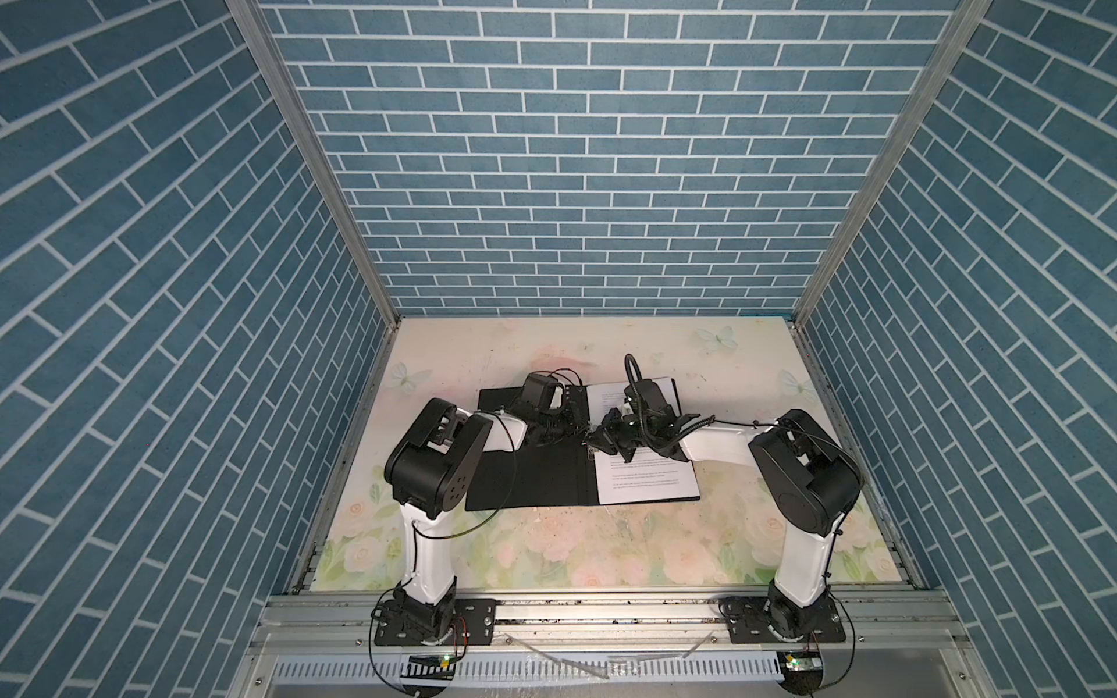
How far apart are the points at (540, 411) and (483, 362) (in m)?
0.372
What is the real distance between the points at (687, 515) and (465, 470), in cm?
52.9
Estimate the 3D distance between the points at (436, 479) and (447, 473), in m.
0.014
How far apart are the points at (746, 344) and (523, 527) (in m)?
0.765
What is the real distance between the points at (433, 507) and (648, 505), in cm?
49.9
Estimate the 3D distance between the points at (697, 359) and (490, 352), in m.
0.563
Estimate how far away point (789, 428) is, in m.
0.558
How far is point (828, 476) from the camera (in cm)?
51.9
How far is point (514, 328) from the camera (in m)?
1.225
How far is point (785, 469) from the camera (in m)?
0.510
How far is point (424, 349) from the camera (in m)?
1.164
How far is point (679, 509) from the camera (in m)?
0.885
